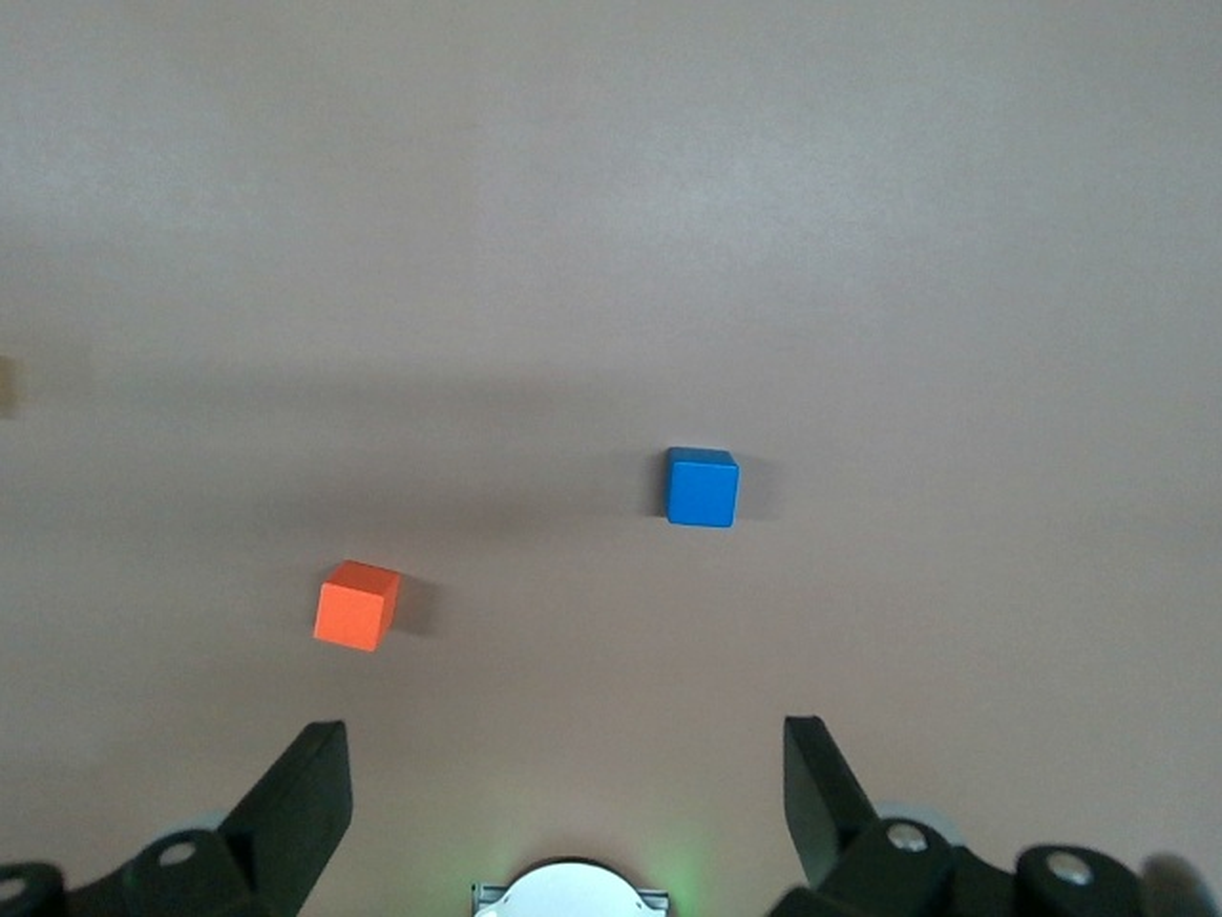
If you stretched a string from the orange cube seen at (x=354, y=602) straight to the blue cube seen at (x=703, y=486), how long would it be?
11.2 in.

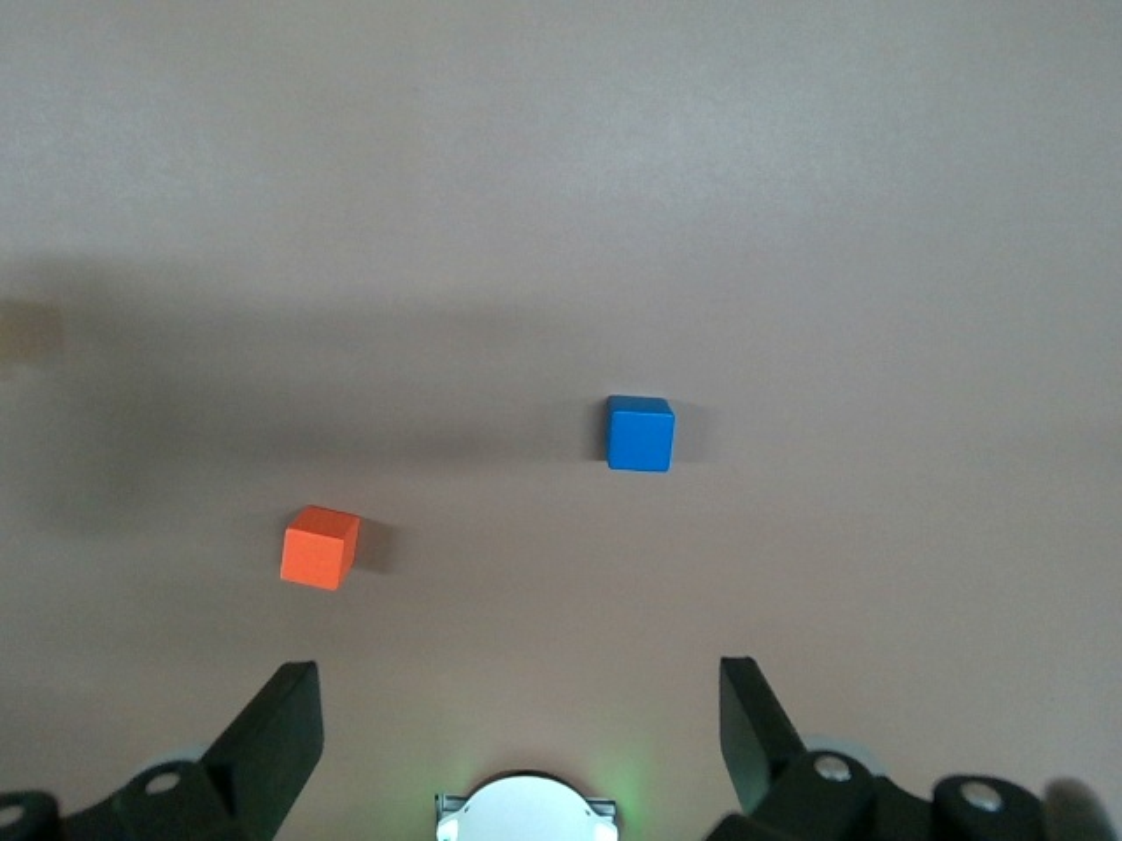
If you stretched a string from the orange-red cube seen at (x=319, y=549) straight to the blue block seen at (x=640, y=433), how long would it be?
11.2 in.

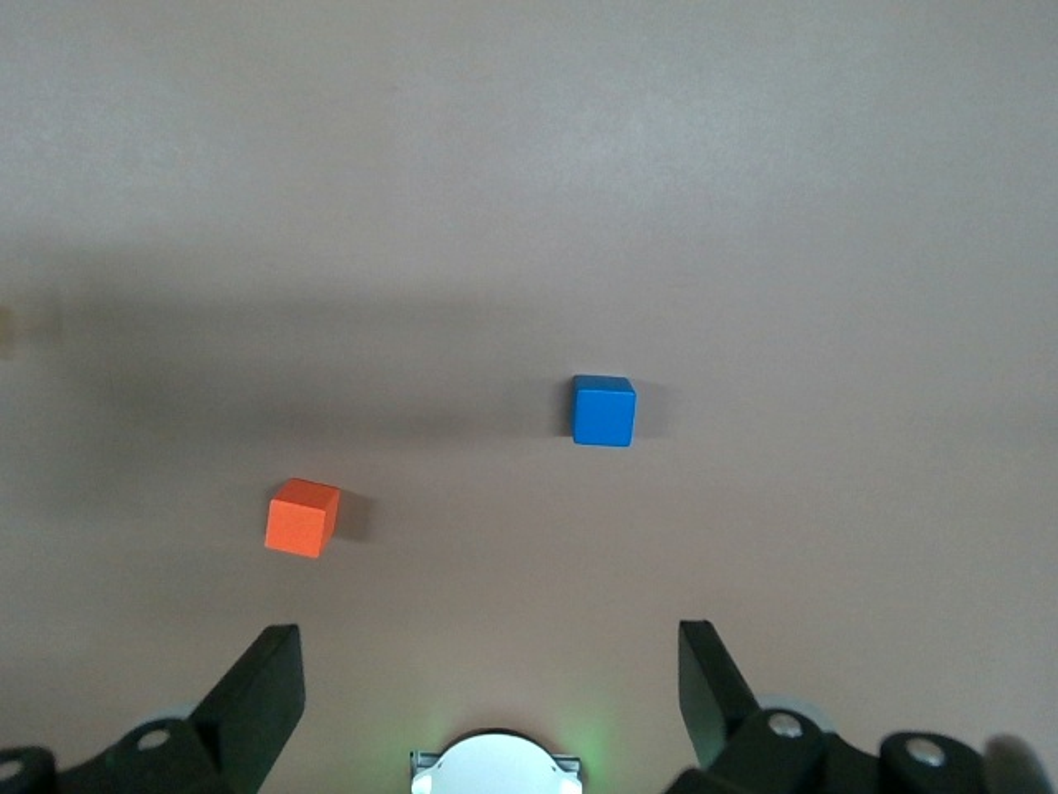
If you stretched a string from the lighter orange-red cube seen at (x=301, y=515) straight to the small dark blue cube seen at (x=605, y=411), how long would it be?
11.2 in.

